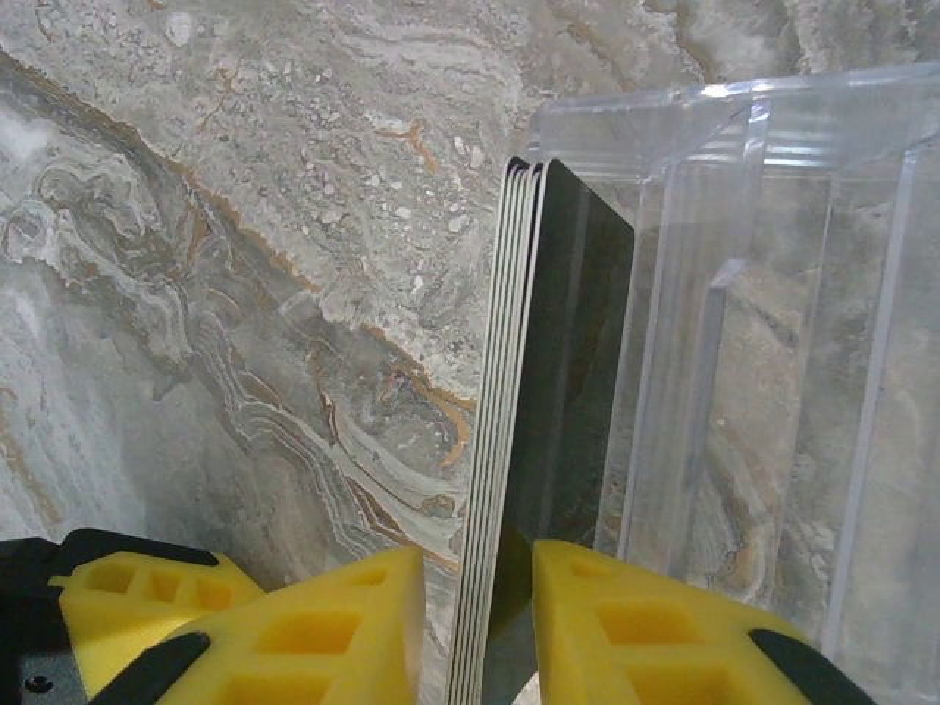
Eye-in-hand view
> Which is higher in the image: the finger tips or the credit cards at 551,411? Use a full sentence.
The credit cards at 551,411 is higher in the image.
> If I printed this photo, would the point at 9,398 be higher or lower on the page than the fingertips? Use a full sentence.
The point at 9,398 is higher in the photo.
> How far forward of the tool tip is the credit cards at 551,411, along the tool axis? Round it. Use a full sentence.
The approach-axis offset between the TCP and the credit cards at 551,411 is 1 centimetre.
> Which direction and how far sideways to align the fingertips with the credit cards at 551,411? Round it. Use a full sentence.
The left/right gap between the gripper fingers and the credit cards at 551,411 measures 1 centimetre to the right.
